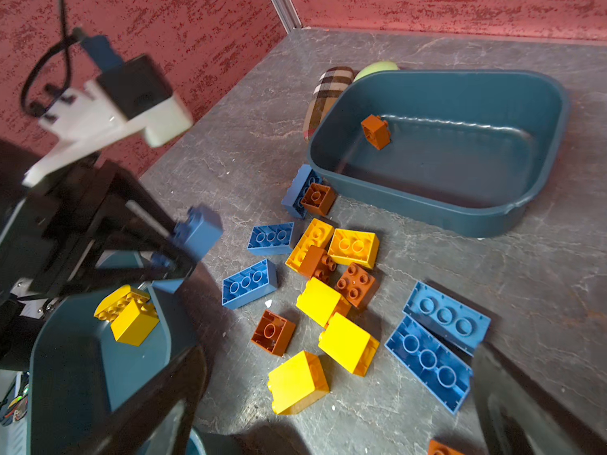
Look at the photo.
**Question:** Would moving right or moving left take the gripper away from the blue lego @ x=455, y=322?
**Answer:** Left.

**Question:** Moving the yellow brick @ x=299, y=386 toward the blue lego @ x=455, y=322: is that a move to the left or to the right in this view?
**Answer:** Right.

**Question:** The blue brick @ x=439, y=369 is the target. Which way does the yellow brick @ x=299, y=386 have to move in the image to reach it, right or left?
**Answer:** Right.

